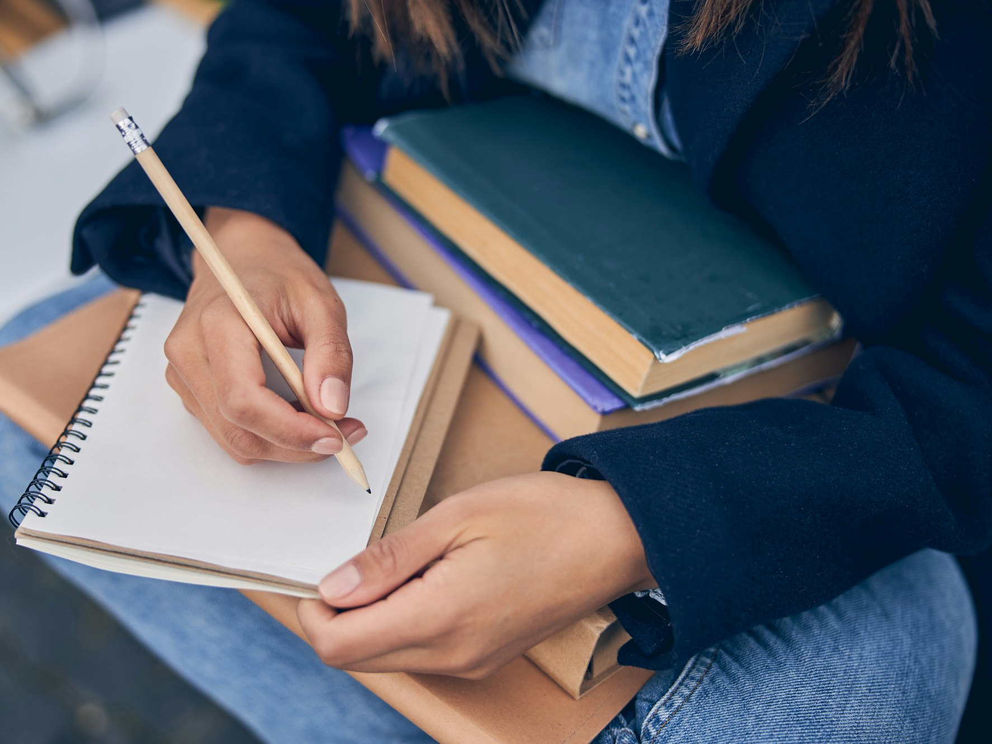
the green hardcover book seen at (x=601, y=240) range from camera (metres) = 0.420
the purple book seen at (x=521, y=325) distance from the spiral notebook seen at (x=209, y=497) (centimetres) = 15.9
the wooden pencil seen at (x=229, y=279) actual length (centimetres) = 16.4
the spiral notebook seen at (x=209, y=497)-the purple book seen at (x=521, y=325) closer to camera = spiral notebook
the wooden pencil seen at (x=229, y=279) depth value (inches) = 13.6
